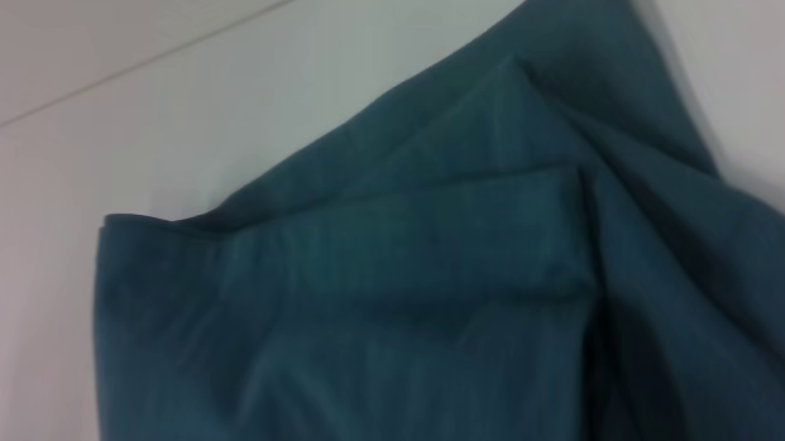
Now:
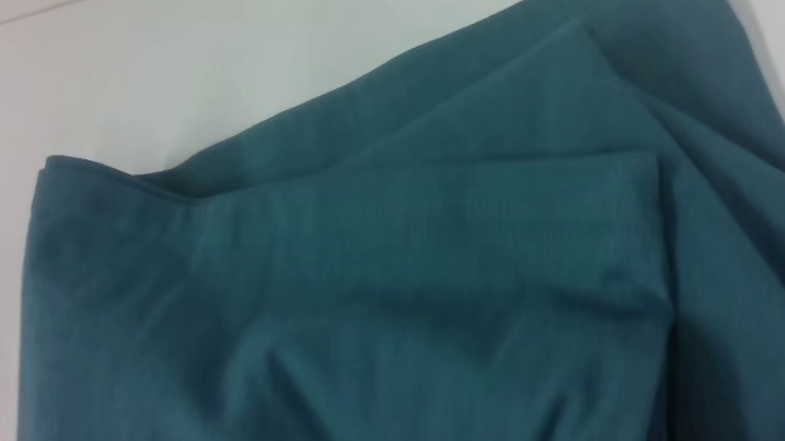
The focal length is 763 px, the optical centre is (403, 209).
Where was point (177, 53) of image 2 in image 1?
[208, 109]
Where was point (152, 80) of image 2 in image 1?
[190, 134]
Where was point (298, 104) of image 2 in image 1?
[308, 143]
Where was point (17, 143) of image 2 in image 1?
[88, 199]
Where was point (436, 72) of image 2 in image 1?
[413, 106]
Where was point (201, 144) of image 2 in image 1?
[234, 186]
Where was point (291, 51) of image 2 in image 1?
[298, 98]
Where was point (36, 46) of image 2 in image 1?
[95, 114]
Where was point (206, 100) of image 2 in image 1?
[235, 148]
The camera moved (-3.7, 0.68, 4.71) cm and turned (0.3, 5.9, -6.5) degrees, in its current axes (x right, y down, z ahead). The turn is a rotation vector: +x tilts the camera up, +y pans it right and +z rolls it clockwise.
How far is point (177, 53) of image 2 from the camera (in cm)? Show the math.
Match in image 1: (208, 109)
Lens distortion: small
Corrected for the turn = (208, 109) rotated by (-0.3, -5.9, 6.5) degrees = (135, 83)
Disparity in x = 135 - 177 = -42 px
Pixels from centre = 135 - 403 = -268 px
Depth = (focal length * move right - pixels from centre * move ahead) / disparity = (763 * (-3.7) - (-268) * 4.71) / (-42) = (-2823.1 - (-1262.28)) / (-42) = -1560.82 / (-42) = 37.2 cm
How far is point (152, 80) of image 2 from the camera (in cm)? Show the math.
Match in image 1: (190, 134)
Lens distortion: small
Corrected for the turn = (190, 134) rotated by (-0.3, -5.9, 6.5) degrees = (113, 107)
Disparity in x = 113 - 152 = -39 px
Pixels from centre = 113 - 403 = -290 px
Depth = (focal length * move right - pixels from centre * move ahead) / disparity = (763 * (-3.7) - (-290) * 4.71) / (-39) = (-2823.1 - (-1365.9)) / (-39) = -1457.2 / (-39) = 37.4 cm
